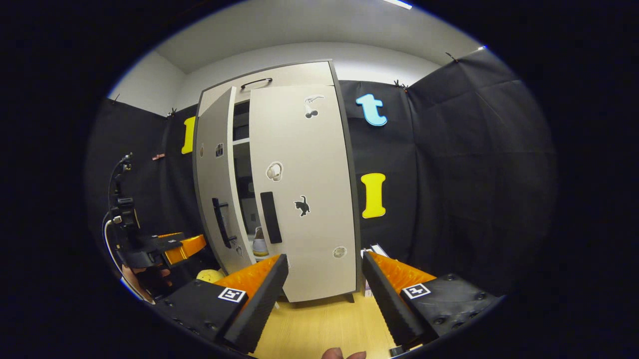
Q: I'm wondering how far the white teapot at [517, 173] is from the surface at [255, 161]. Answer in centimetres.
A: not found
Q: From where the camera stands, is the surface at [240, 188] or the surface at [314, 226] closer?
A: surface at [314, 226]
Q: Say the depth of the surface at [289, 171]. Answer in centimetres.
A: 39.4
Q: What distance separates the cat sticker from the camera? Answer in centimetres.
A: 40.4
